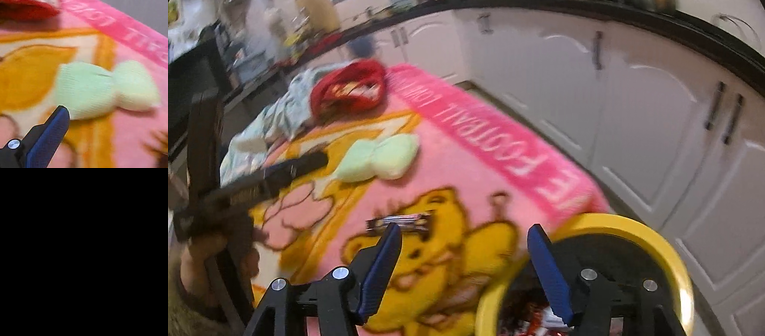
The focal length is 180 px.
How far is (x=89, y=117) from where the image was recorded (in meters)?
0.221

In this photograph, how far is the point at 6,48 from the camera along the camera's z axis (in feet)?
0.998

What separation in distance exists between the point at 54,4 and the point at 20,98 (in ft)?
0.626

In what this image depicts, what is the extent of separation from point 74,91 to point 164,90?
142 millimetres

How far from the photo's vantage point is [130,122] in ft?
0.707

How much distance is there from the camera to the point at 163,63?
0.293 m

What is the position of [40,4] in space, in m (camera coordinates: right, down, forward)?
(-0.090, -0.142, 0.299)

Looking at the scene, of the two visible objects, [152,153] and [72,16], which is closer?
[152,153]

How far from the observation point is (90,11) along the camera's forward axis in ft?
1.343

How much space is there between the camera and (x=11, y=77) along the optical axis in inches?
10.18

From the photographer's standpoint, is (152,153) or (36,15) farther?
(36,15)

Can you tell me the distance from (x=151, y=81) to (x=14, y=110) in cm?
19.0

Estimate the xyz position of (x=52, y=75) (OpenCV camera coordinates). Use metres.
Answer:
(-0.049, -0.011, 0.266)

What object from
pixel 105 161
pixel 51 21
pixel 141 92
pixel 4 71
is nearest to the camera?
pixel 105 161

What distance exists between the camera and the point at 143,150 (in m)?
0.189

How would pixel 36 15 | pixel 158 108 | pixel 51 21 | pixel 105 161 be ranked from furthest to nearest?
pixel 51 21, pixel 36 15, pixel 158 108, pixel 105 161

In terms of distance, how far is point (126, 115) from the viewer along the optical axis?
0.732 ft

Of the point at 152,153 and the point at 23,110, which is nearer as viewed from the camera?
the point at 152,153

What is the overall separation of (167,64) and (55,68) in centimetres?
19.8

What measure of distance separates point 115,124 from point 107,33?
203 mm

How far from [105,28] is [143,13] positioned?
26.24 inches

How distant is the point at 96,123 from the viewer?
215mm

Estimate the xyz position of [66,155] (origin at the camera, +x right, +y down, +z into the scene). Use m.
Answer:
(-0.025, 0.080, 0.188)
